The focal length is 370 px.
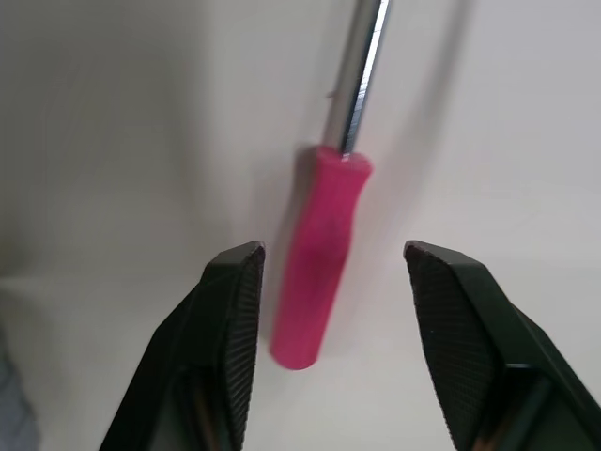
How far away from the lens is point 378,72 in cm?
10.9

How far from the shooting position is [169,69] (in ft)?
0.350

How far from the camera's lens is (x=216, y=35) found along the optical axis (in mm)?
103

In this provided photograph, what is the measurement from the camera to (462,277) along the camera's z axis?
73mm

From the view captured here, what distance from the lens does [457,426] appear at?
0.236 feet

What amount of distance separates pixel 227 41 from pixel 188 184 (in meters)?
0.046

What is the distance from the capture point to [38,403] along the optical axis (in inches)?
6.20

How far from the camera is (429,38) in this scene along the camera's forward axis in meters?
0.106

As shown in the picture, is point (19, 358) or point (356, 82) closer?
point (356, 82)

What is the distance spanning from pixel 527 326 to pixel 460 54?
0.082m

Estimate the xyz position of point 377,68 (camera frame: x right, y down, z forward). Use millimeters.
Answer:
(23, -46, 109)

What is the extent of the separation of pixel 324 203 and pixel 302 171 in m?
0.015

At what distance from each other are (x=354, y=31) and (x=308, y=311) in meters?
0.090

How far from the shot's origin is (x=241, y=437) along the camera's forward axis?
7.3 centimetres

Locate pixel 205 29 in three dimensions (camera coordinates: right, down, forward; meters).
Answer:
(-0.026, -0.054, 0.102)

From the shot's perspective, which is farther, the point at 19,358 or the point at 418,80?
the point at 19,358

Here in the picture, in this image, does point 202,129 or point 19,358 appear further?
point 19,358

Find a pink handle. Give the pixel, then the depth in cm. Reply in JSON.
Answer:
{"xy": [321, 248], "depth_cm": 12.1}
